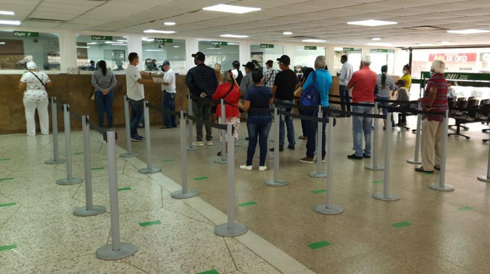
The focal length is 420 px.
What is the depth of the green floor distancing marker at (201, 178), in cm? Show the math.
Edge pixels: (193, 179), (208, 177)
Real size across the line of sight ≈ 22.2 cm
Apparent size = √((208 − 193)² + (179 − 177)²) = 15 px
Distance = focal length × real size / apparent size = 420 × 22.2 / 15 = 621.6 cm
